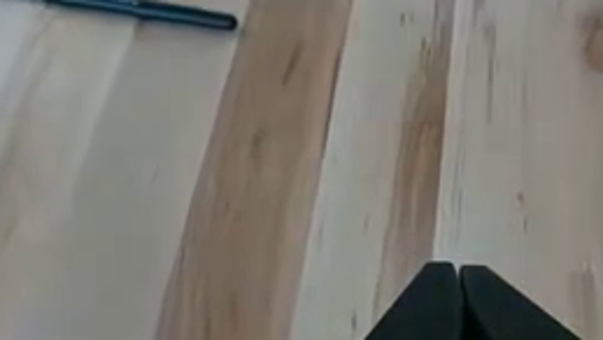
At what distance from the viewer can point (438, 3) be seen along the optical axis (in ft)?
1.064

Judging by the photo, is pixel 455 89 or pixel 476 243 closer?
pixel 476 243

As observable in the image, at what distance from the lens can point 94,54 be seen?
0.316m

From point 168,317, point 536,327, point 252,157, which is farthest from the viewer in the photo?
point 252,157

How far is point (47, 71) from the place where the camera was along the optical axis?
31.2 centimetres

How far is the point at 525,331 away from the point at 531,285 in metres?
0.182

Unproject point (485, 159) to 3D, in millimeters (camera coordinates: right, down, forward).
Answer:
(70, -4, 281)

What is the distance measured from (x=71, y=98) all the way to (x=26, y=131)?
20 millimetres

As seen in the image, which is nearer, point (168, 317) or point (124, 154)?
point (168, 317)

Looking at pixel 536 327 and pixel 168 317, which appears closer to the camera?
pixel 536 327

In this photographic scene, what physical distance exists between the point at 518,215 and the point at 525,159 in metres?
0.025

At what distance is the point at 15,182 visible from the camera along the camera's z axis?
28.4cm

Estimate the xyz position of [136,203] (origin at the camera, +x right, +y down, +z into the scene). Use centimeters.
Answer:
(-5.7, 1.2, 27.7)

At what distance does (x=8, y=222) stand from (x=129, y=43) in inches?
3.46

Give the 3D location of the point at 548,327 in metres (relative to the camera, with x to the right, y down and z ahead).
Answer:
(0.028, 0.018, 0.082)

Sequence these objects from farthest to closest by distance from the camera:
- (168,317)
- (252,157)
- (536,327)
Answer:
(252,157) → (168,317) → (536,327)

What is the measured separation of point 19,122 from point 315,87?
112 mm

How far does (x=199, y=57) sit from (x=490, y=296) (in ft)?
0.783

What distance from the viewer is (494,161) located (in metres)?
0.280

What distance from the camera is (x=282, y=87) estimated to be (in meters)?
0.303

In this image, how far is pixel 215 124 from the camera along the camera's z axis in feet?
0.967

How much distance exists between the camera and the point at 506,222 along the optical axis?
26.6cm

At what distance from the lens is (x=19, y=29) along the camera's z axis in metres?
0.324
